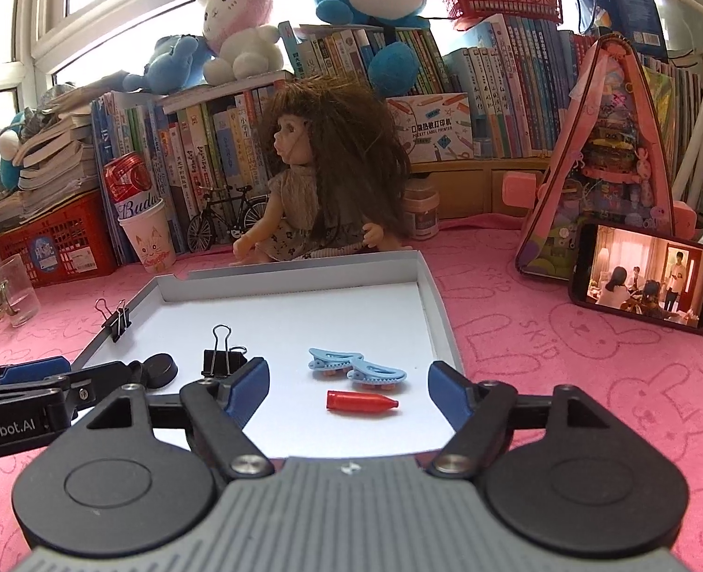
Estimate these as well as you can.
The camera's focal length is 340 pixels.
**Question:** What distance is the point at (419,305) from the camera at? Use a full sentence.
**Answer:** The image puts the point at (419,305) at a depth of 31.3 cm.

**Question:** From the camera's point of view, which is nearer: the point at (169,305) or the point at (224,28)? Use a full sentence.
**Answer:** Comparing the point at (169,305) and the point at (224,28), the smaller distance from the camera belongs to the point at (169,305).

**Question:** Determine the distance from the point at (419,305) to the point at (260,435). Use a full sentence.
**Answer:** The straight-line distance between the point at (419,305) and the point at (260,435) is 18.0 cm.

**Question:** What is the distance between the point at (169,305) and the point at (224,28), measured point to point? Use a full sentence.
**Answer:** The point at (169,305) and the point at (224,28) are 46.7 cm apart.

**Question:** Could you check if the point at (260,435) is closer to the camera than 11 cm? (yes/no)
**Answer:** No.

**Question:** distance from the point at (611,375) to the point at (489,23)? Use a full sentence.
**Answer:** The point at (489,23) lies at a distance from the point at (611,375) of about 48.3 cm.

